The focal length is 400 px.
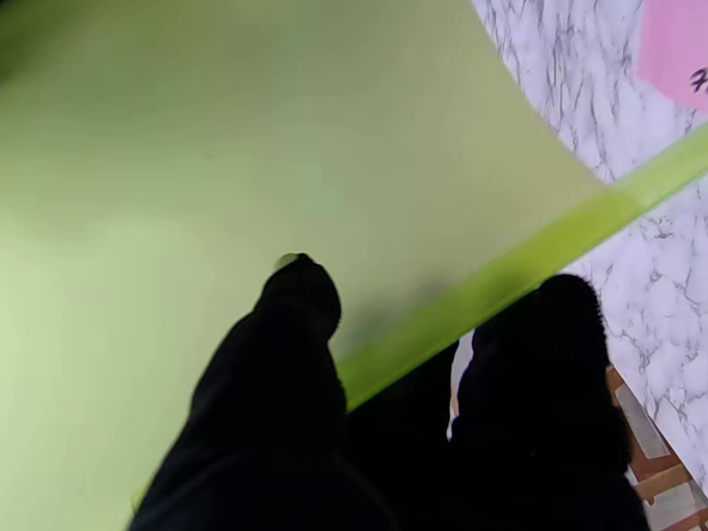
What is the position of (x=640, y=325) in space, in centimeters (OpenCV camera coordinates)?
(26.9, 5.6, 35.5)

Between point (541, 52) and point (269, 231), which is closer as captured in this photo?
point (269, 231)

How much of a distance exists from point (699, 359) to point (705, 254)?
0.295 feet

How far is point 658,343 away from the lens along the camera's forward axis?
1.097 ft

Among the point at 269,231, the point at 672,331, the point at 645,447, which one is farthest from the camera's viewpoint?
the point at 645,447

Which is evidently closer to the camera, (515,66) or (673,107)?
(673,107)

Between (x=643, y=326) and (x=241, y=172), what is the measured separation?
0.373m

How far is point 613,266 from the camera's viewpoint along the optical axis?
0.373m

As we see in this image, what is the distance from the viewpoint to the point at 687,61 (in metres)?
0.235

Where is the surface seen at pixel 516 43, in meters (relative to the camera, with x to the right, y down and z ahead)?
(0.180, -0.245, 0.440)

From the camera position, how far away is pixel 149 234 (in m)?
0.172

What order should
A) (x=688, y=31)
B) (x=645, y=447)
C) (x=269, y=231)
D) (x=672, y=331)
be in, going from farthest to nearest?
(x=645, y=447) > (x=672, y=331) > (x=688, y=31) > (x=269, y=231)

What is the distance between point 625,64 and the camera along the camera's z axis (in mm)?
287

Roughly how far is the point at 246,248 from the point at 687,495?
55.4 cm

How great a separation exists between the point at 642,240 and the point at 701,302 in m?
0.068

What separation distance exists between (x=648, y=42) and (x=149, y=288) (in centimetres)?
33.5

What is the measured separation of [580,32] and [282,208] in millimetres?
324

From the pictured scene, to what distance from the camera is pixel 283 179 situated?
0.163 m

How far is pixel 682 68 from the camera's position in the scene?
0.786 ft

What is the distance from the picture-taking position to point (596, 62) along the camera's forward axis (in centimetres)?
31.8

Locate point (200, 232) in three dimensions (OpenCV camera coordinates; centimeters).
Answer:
(-6.1, -1.3, 16.7)

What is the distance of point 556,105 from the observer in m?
0.396

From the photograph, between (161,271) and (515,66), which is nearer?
(161,271)
